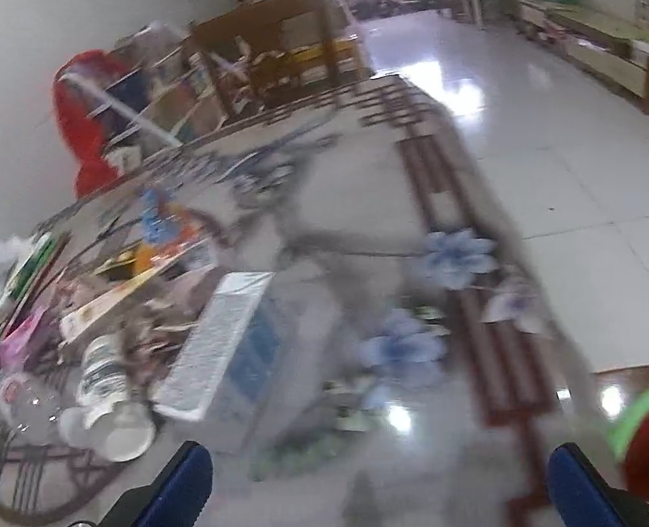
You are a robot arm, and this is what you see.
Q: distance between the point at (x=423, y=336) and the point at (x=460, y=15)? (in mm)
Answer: Around 4932mm, point to point.
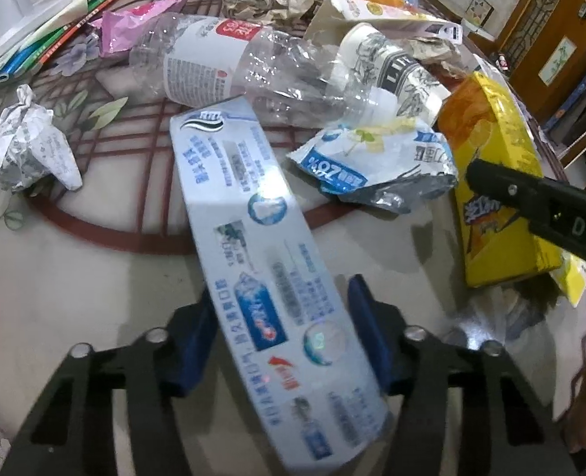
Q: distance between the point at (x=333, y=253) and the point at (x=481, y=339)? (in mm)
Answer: Around 114mm, point to point.
